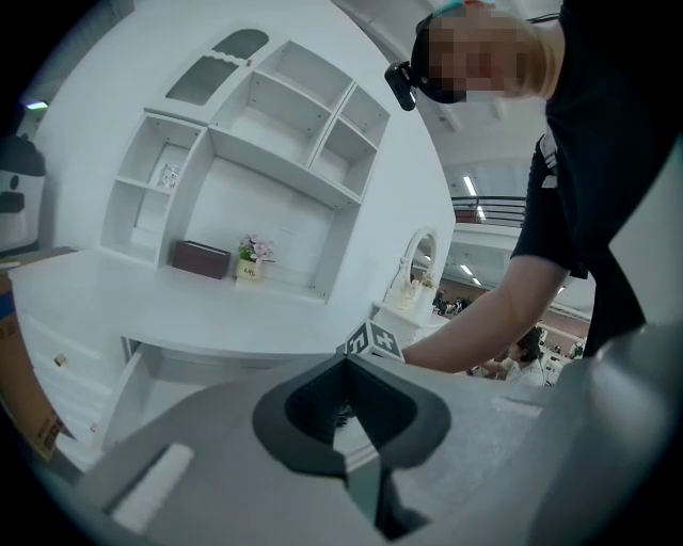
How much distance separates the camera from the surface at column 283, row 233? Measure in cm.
77.6 centimetres.
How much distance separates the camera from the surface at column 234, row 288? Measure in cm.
51.4 centimetres.
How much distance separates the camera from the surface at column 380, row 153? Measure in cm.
70.7 centimetres.
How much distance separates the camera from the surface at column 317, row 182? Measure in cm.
62.7 centimetres.
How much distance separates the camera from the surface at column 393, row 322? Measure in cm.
111.3 centimetres.
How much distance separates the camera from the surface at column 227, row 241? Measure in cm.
64.0 centimetres.
